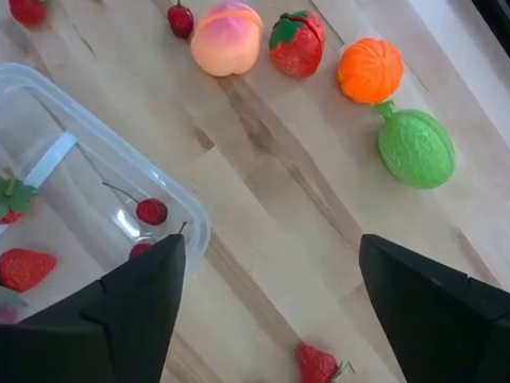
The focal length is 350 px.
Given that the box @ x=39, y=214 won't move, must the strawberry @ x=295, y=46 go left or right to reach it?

left

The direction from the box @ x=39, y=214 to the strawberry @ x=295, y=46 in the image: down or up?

up

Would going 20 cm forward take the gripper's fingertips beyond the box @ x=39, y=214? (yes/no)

Yes

